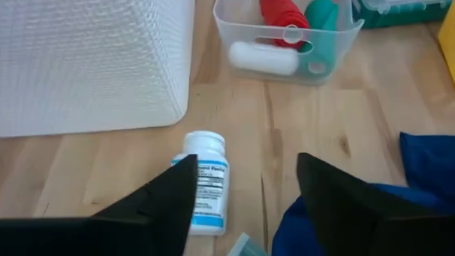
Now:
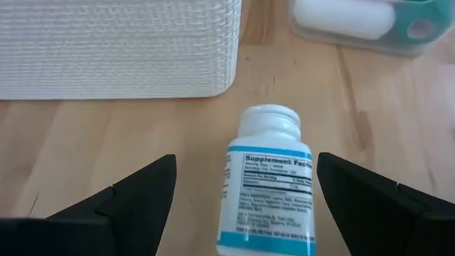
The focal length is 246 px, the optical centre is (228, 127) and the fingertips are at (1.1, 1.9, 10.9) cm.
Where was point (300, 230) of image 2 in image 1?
[211, 210]
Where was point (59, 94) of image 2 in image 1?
[61, 130]
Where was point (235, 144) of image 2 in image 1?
[176, 159]
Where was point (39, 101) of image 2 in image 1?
[47, 136]
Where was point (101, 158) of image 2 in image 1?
[92, 175]
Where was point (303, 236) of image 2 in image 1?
[213, 214]
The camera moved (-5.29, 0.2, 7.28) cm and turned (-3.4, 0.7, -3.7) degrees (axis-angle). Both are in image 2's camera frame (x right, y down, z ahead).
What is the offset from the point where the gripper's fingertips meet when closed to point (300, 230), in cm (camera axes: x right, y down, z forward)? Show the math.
In image 1: (211, 210)
Lens distortion: small
Corrected for the turn = (211, 210) rotated by (3.4, -0.7, 3.7) degrees = (204, 193)
Shift in x = 204 - 300 = -96 px
Pixels from centre = 204 - 228 = -24 px
Depth = (focal length * move right - pixels from centre * move ahead) / shift = (246 * (-5.29) - (-24) * 7.28) / (-96) = (-1301.34 - (-174.72)) / (-96) = -1126.62 / (-96) = 11.7 cm
Right of the camera = (x - centre x) * depth / focal length = (300 - 228) * 11.7 / 246 = 3.4 cm
Down from the camera = (y - centre y) * depth / focal length = (230 - 127) * 11.7 / 246 = 4.9 cm
From the fingertips = (right, down, depth) - fingertips = (3.4, 4.9, 11.7) - (1.1, 1.9, 10.9) = (2.3, 3.0, 0.8) cm
Between the fingers? no
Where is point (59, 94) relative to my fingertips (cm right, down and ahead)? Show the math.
In image 1: (61, 130)
Lens distortion: small, but the shift is too small to rely on once the turn is undone
Estimated depth ≈ 18.9 cm
Right of the camera ≈ -13.2 cm
Down from the camera ≈ -2.5 cm
From the fingertips = (right, down, depth) - fingertips = (-13.2, -2.5, 18.9) - (1.1, 1.9, 10.9) = (-14.3, -4.4, 8.0) cm
Between the fingers? no
